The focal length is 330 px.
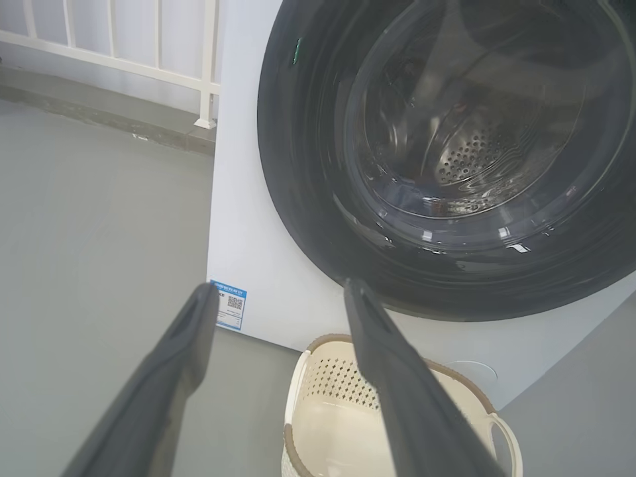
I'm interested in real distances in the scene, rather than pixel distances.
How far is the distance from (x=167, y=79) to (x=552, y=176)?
43.65 inches

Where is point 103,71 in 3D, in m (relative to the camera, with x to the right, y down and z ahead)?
(-0.790, -0.617, 1.096)

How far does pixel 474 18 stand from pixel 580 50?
0.340 ft

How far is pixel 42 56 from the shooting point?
1085 mm

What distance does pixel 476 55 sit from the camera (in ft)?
1.102

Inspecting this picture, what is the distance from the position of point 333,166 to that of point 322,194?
0.117 ft

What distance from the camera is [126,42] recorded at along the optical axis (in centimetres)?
97.7

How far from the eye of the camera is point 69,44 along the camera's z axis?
3.244 ft

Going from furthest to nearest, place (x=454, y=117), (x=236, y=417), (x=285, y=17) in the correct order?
1. (x=236, y=417)
2. (x=454, y=117)
3. (x=285, y=17)

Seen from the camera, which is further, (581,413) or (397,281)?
(581,413)

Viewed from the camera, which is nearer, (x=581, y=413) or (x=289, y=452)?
(x=289, y=452)

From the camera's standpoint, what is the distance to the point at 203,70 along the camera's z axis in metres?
0.998

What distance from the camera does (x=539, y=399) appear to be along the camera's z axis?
0.657 metres

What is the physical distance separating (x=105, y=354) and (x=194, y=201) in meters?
0.489

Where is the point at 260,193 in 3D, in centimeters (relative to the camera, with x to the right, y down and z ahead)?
(-7.6, -5.9, 42.4)

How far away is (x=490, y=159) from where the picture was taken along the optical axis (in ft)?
1.297

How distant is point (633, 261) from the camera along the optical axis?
367mm
